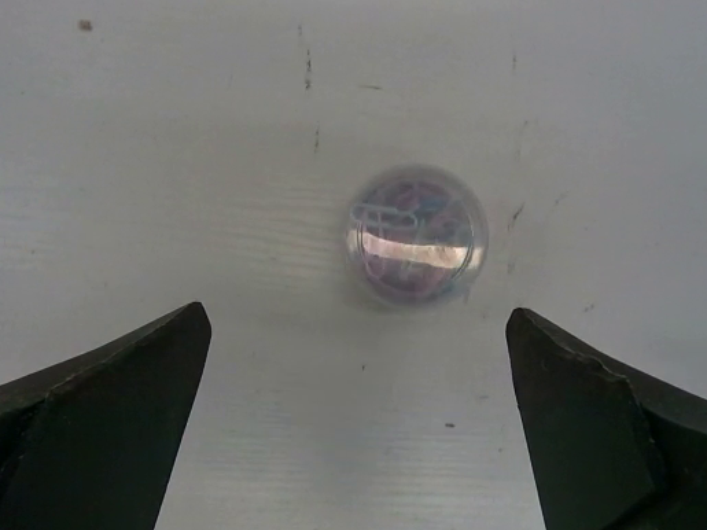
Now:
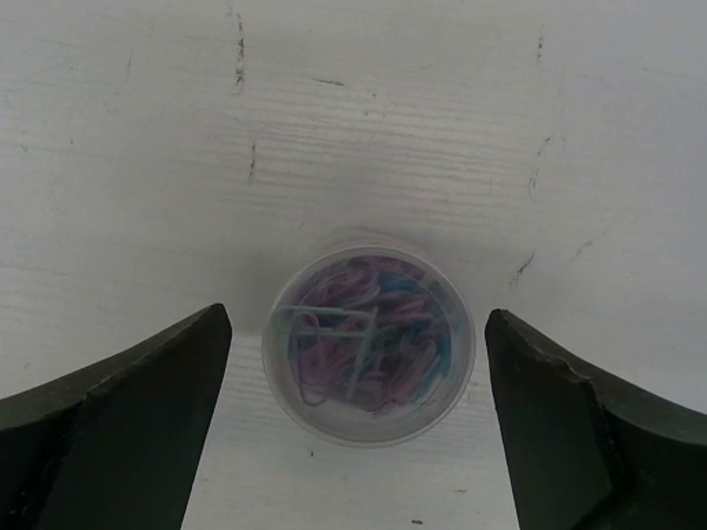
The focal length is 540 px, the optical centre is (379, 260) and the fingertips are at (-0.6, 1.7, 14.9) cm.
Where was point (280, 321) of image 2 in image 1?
[352, 215]
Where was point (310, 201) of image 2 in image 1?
[359, 169]
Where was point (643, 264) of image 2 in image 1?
[604, 211]
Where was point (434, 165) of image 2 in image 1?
[447, 143]
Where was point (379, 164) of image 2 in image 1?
[408, 143]
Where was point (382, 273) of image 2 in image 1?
[421, 196]
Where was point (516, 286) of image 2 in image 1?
[512, 228]
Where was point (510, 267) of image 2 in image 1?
[506, 215]
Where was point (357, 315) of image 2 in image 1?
[406, 214]
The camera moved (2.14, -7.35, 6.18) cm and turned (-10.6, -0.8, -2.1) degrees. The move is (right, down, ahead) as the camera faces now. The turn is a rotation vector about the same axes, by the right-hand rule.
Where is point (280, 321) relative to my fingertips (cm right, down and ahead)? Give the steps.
Match in image 1: (352, 215)
Lens distortion: small
With the camera's turn undone = (352, 215) rotated by (10.6, 0.8, 2.1) degrees = (362, 111)
Shift in y = 111 - 321 = -210 px
Pixels from centre = 111 - 260 = -149 px
Depth = (focal length * move down - pixels from centre * move ahead) / shift = (540 * (-7.35) - (-149) * 6.18) / (-210) = (-3969 - (-920.82)) / (-210) = -3048.18 / (-210) = 14.5 cm
Right of the camera = (x - centre x) * depth / focal length = (280 - 379) * 14.5 / 540 = -2.7 cm
Down from the camera = (y - centre y) * depth / focal length = (321 - 260) * 14.5 / 540 = 1.6 cm
From the fingertips = (right, down, depth) - fingertips = (-2.7, 1.6, 14.5) - (-0.6, 1.7, 14.9) = (-2.1, -0.1, -0.4) cm
If I closed now, would that point be between the fingertips? maybe
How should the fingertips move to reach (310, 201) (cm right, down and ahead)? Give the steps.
Match in image 1: (359, 169)
Lens distortion: small
With the camera's turn undone = (359, 169) rotated by (10.6, 0.8, 2.1) degrees = (371, 61)
Shift in y = 61 - 201 = -140 px
Pixels from centre = 61 - 260 = -199 px
Depth = (focal length * move down - pixels from centre * move ahead) / shift = (540 * (-7.35) - (-199) * 6.18) / (-140) = (-3969 - (-1229.82)) / (-140) = -2739.18 / (-140) = 19.6 cm
Right of the camera = (x - centre x) * depth / focal length = (310 - 379) * 19.6 / 540 = -2.5 cm
Down from the camera = (y - centre y) * depth / focal length = (201 - 260) * 19.6 / 540 = -2.1 cm
From the fingertips = (right, down, depth) - fingertips = (-2.5, -2.1, 19.6) - (-0.6, 1.7, 14.9) = (-1.9, -3.8, 4.7) cm
If I closed now, would that point be between the fingertips? no
